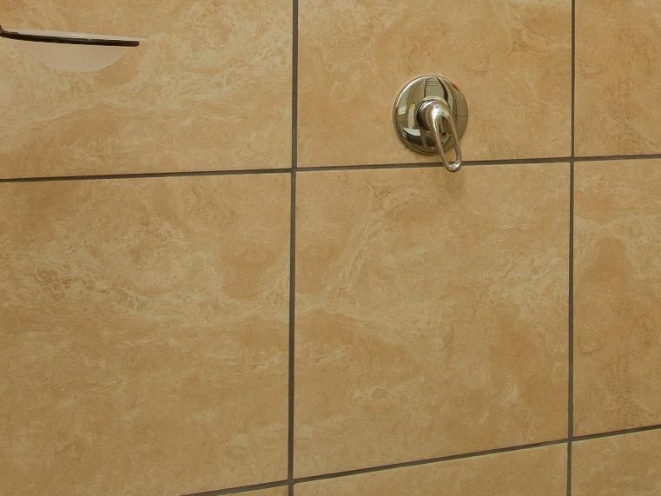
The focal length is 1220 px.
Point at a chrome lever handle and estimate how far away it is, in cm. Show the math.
Location: (432, 117)
Edge pixels: (416, 78), (453, 172)
Size in the image = √((453 - 416)² + (172 - 78)²) = 101 px
Real size ≈ 11.5 cm
Distance = focal length × real size / size in the image = 1220 × 11.5 / 101 = 138.9 cm
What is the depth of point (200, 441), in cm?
132.7
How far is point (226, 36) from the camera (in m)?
1.325
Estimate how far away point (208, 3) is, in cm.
131.7
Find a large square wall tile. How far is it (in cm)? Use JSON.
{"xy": [117, 341], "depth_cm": 129.5}
